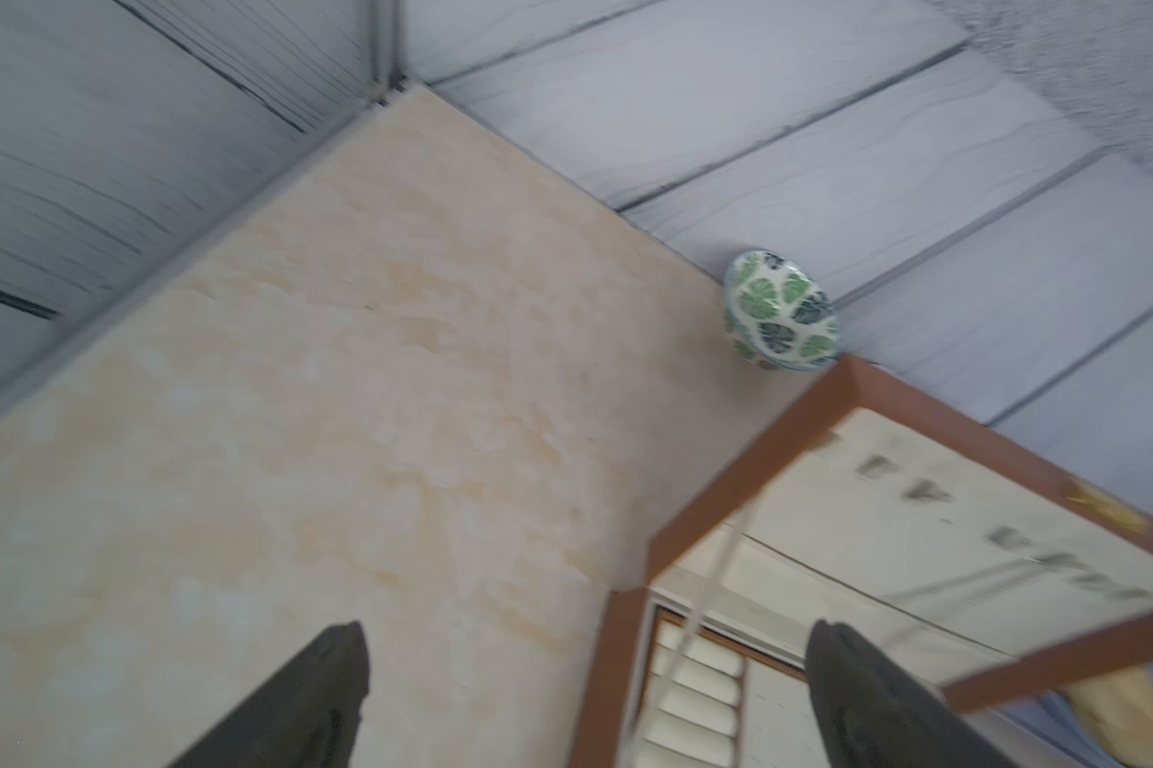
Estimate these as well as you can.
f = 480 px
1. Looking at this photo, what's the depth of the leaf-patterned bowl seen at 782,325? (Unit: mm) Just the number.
480
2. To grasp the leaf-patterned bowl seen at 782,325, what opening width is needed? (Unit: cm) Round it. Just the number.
11
